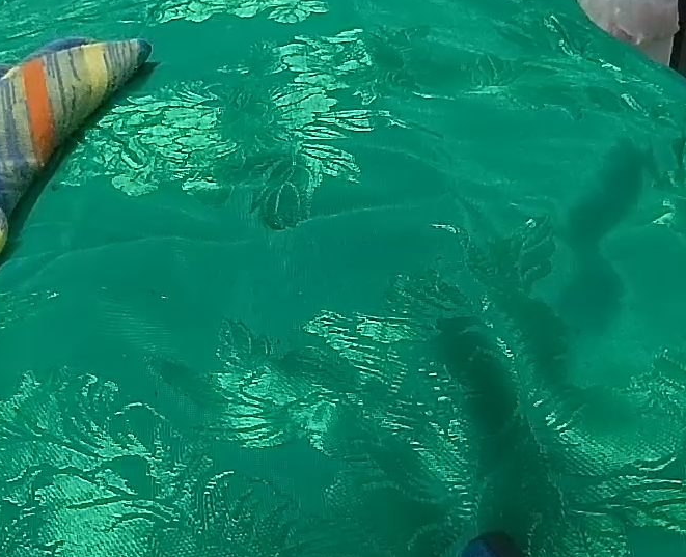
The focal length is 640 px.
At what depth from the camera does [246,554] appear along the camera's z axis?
96mm

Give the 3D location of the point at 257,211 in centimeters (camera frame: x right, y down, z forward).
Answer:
(-2.4, -1.9, 18.1)

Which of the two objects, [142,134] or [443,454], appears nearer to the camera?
[443,454]

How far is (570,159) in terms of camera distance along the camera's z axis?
19.7 centimetres

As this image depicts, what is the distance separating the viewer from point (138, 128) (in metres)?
0.238

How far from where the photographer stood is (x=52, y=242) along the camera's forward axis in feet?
0.579

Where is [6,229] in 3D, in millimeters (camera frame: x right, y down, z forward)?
(-103, -18, 181)

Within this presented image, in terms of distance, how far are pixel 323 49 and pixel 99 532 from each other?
0.810 feet

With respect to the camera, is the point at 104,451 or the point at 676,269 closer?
the point at 104,451

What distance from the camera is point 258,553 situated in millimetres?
96

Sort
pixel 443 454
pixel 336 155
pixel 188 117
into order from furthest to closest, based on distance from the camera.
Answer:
pixel 188 117, pixel 336 155, pixel 443 454

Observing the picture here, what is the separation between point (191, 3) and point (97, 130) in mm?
192

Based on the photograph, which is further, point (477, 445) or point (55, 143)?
point (55, 143)

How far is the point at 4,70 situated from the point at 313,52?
0.177 metres

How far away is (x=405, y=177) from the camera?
0.619ft

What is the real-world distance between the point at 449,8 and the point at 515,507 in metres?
0.312

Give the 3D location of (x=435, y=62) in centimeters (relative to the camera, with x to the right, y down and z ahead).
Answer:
(4.4, -9.6, 27.4)

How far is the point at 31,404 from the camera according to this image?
12.3cm

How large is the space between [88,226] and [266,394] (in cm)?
9.3

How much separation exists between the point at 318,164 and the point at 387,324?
8.1 cm

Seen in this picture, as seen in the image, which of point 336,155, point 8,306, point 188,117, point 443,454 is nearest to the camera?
point 443,454

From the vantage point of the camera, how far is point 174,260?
162mm

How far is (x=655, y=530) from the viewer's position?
9.5 cm
